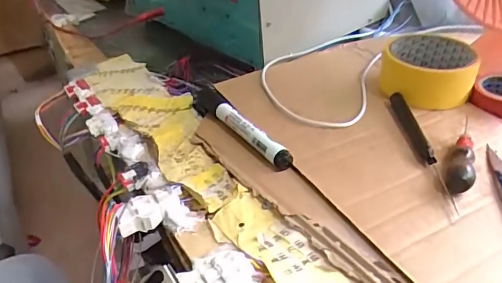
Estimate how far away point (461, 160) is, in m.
0.322
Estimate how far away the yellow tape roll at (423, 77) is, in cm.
42.2
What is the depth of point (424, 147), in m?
0.348
